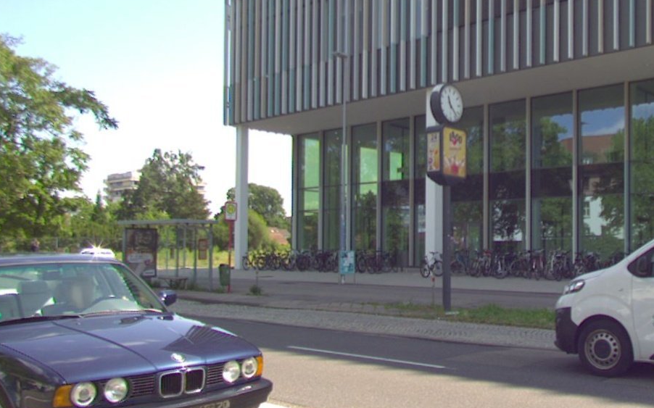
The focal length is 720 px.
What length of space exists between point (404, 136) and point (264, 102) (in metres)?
8.90

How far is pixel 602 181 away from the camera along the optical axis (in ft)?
97.3

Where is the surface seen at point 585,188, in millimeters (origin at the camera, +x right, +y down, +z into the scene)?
(11207, -666, 30222)

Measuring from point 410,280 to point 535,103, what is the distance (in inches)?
408

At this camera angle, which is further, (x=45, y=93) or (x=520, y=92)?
(x=45, y=93)

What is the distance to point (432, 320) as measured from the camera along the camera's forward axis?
15965 millimetres

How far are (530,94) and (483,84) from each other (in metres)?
2.90

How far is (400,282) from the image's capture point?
1137 inches

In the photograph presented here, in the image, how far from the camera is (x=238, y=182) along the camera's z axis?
42093mm

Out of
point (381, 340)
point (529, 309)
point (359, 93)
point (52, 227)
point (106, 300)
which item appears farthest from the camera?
point (52, 227)

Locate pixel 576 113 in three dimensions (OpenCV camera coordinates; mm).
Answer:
(10908, -3877, 30685)

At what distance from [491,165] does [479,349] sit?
24560mm

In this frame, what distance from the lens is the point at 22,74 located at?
44613 mm

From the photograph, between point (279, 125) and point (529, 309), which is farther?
point (279, 125)

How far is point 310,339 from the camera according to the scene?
1219cm

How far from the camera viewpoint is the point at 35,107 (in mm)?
46150

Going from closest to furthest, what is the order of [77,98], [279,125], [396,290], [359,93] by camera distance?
1. [396,290]
2. [359,93]
3. [279,125]
4. [77,98]

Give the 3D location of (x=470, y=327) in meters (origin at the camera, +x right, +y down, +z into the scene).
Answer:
(2.95, 2.46, 14.43)

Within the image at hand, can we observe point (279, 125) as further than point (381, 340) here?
Yes

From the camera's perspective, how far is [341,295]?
77.0 feet

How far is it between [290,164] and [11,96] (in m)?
15.3

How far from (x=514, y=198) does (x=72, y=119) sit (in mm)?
28092

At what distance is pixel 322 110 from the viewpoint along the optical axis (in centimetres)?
3643
